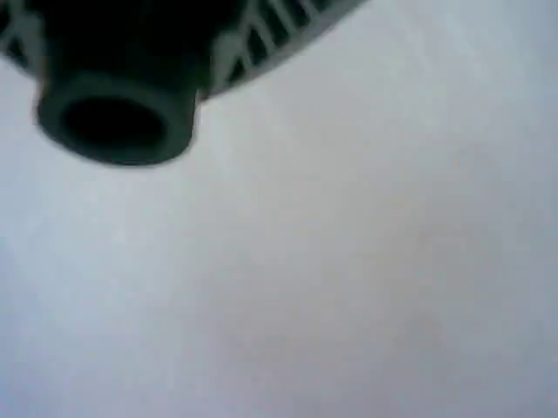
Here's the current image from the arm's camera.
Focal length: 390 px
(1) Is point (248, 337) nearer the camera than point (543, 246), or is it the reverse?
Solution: Point (543, 246)
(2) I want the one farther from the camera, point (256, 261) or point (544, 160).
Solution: Point (256, 261)
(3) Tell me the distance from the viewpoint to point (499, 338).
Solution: 8.4 in
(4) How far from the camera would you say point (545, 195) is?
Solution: 7.6 in
